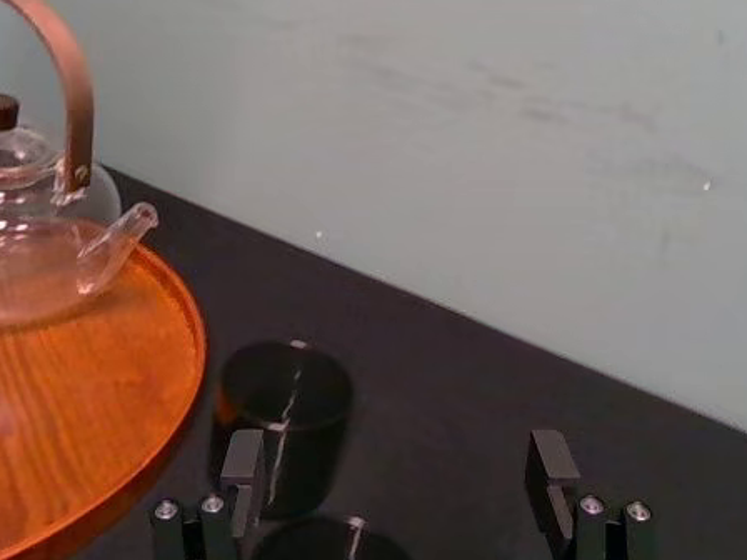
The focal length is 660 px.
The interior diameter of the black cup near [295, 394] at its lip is 6.3 cm.
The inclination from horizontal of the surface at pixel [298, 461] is 90 deg.
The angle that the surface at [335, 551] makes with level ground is 65 deg.
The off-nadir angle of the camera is 61 deg.
